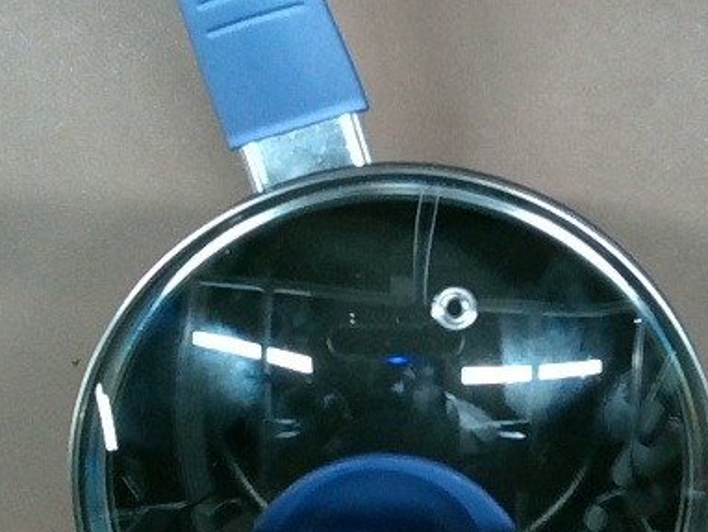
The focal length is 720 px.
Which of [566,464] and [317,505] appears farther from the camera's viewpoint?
[566,464]

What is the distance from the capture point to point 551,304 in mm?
180

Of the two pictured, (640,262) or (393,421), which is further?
(640,262)

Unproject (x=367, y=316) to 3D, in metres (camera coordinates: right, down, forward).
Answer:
(0.004, 0.013, 0.186)

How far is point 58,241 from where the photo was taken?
279mm

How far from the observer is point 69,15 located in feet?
0.878

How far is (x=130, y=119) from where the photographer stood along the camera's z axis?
0.886 ft

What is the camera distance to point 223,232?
18.4cm

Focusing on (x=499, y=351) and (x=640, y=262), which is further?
(x=640, y=262)

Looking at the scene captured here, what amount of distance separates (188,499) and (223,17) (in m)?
0.126

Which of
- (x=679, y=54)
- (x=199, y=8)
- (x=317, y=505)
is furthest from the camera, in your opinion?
(x=679, y=54)

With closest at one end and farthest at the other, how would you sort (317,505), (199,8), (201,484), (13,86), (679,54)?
(317,505)
(199,8)
(201,484)
(679,54)
(13,86)

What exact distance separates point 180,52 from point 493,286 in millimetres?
151

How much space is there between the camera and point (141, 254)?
0.906 feet

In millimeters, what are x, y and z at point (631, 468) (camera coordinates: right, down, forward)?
(74, 54, 184)

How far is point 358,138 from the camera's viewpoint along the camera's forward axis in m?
0.189

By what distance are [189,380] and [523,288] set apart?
91 millimetres

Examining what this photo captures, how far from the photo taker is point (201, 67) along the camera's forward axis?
18.2 cm

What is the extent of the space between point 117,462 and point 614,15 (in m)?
0.214

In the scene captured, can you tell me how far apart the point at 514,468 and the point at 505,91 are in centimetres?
13.4

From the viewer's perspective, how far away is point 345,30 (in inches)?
10.11

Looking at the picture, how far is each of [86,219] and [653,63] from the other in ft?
0.699

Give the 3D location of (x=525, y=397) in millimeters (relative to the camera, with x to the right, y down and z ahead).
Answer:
(45, 34, 183)
